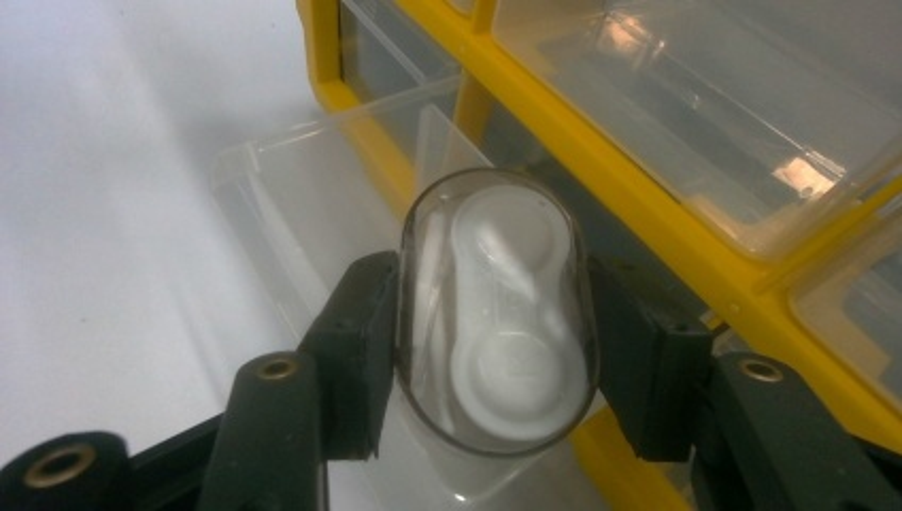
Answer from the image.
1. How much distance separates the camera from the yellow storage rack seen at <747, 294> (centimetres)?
11.4 centimetres
